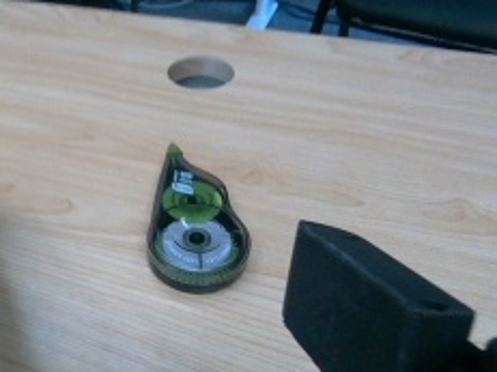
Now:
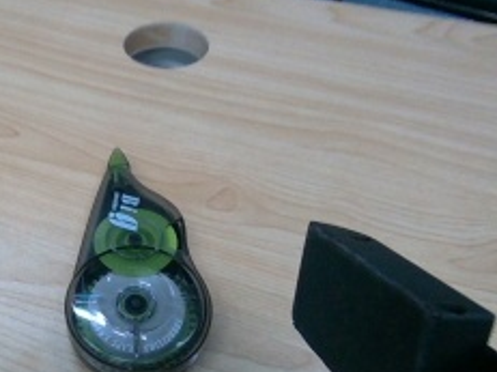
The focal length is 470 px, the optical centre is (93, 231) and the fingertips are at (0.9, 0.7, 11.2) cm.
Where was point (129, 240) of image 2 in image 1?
[187, 200]
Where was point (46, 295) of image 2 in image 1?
[128, 241]
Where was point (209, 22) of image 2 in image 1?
[233, 55]
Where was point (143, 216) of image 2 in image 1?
[196, 185]
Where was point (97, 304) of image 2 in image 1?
[170, 239]
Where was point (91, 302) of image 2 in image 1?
[165, 238]
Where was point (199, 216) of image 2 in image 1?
[235, 188]
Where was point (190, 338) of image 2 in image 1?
[236, 257]
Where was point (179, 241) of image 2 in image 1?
[224, 200]
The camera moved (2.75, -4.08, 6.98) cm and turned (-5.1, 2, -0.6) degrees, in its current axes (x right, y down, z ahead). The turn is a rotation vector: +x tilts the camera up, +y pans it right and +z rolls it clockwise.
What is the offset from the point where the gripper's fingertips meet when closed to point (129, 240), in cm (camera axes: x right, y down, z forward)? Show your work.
Same point in image 1: (187, 200)
Lens distortion: small
Without the rotation = (187, 200) rotated by (5.1, -2, 0.6) degrees = (171, 159)
Parallax in y = 159 - 240 = -81 px
Pixels from centre = 159 - 231 = -72 px
Depth = (focal length * move down - pixels from centre * move ahead) / parallax = (470 * (-4.08) - (-72) * 6.98) / (-81) = (-1917.6 - (-502.56)) / (-81) = -1415.04 / (-81) = 17.5 cm
Right of the camera = (x - centre x) * depth / focal length = (129 - 93) * 17.5 / 470 = 1.3 cm
Down from the camera = (y - centre y) * depth / focal length = (240 - 231) * 17.5 / 470 = 0.3 cm
From the fingertips = (right, down, depth) - fingertips = (1.3, 0.3, 17.5) - (0.9, 0.7, 11.2) = (0.4, -0.4, 6.3) cm
Between the fingers? no
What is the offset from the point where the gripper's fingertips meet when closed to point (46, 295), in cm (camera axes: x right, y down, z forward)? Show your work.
Same point in image 1: (128, 241)
Lens distortion: small
Without the rotation = (128, 241) rotated by (5.1, -2, 0.6) degrees = (112, 199)
Parallax in y = 199 - 295 = -96 px
Pixels from centre = 199 - 231 = -32 px
Depth = (focal length * move down - pixels from centre * move ahead) / parallax = (470 * (-4.08) - (-32) * 6.98) / (-96) = (-1917.6 - (-223.36)) / (-96) = -1694.24 / (-96) = 17.6 cm
Right of the camera = (x - centre x) * depth / focal length = (46 - 93) * 17.6 / 470 = -1.8 cm
Down from the camera = (y - centre y) * depth / focal length = (295 - 231) * 17.6 / 470 = 2.4 cm
From the fingertips = (right, down, depth) - fingertips = (-1.8, 2.4, 17.6) - (0.9, 0.7, 11.2) = (-2.7, 1.7, 6.4) cm
Between the fingers? no
